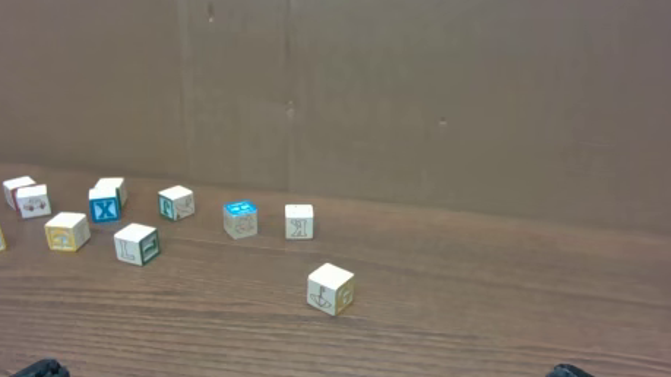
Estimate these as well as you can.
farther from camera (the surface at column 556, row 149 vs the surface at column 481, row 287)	The surface at column 556, row 149.
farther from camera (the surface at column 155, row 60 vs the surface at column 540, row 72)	The surface at column 155, row 60.
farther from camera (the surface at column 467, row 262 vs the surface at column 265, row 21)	The surface at column 265, row 21.
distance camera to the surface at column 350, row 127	601 mm.
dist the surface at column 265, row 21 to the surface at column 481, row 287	389 mm.
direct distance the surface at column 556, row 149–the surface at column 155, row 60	511 mm.
